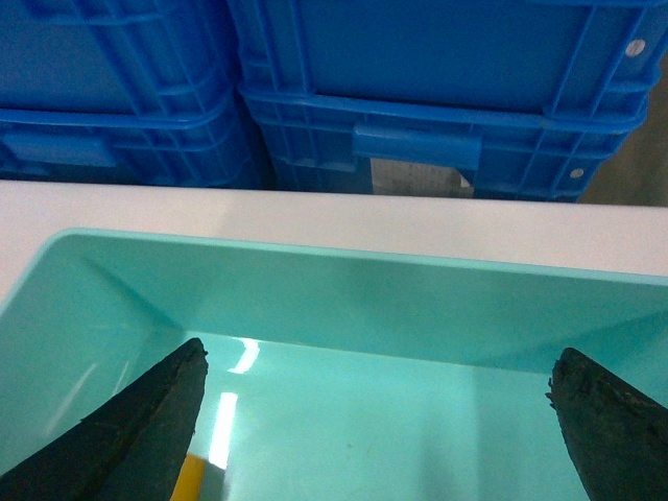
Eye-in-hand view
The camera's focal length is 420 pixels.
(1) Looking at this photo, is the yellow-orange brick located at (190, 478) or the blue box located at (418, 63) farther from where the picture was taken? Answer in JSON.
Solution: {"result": "blue box"}
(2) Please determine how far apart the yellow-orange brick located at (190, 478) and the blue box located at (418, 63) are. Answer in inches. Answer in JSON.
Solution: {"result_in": 12.1}
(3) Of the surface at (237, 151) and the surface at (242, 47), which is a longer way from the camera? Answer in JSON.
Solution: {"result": "surface at (237, 151)"}
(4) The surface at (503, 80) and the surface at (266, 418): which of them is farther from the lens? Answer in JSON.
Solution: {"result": "surface at (503, 80)"}
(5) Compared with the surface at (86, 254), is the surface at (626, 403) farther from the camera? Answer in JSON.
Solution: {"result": false}
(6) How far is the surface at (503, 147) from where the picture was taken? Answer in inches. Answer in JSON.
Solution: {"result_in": 13.2}
